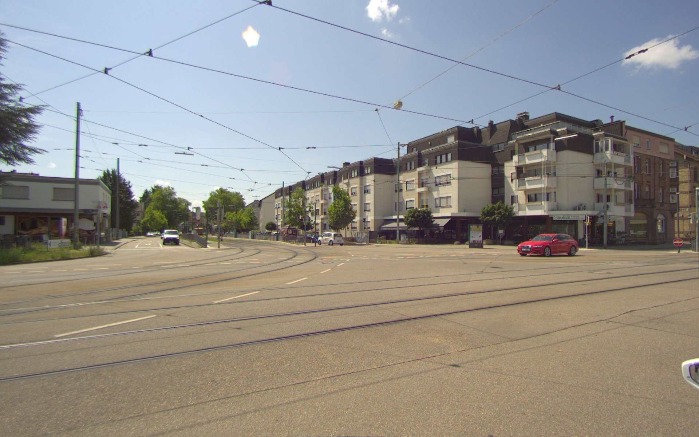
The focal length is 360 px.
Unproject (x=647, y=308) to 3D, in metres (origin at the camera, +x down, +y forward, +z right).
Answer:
(1.62, 6.90, 5.68)

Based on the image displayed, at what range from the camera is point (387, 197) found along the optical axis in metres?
56.6

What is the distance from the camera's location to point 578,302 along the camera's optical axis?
24.9 feet

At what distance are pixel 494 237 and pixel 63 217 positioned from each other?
45.3 meters

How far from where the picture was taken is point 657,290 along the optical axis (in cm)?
914

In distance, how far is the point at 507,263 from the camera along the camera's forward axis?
53.6ft

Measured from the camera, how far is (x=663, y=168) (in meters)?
51.0

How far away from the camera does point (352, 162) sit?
2354 inches

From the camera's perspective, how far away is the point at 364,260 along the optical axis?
58.0 feet

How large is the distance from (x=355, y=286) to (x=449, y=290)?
8.17 ft

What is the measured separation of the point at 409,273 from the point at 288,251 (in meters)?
14.6

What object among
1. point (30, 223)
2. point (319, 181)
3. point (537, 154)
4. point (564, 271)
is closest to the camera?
point (564, 271)

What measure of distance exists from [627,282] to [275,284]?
10440 mm

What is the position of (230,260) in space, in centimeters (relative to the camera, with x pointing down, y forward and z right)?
(188, 1790, -608)

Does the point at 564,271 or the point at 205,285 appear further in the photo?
the point at 564,271

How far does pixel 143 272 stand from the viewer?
42.6ft

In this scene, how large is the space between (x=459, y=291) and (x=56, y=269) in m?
14.9

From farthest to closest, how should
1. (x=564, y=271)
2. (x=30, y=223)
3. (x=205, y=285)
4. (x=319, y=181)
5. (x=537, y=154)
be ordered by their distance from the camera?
(x=319, y=181) > (x=30, y=223) > (x=537, y=154) > (x=564, y=271) > (x=205, y=285)

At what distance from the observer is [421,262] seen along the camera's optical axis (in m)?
16.3

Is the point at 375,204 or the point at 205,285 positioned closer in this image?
the point at 205,285

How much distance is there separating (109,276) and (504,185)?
44.0 meters

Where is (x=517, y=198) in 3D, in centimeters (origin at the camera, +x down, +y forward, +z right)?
(-271, 4396, 2024)

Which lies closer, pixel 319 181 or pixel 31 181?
pixel 31 181
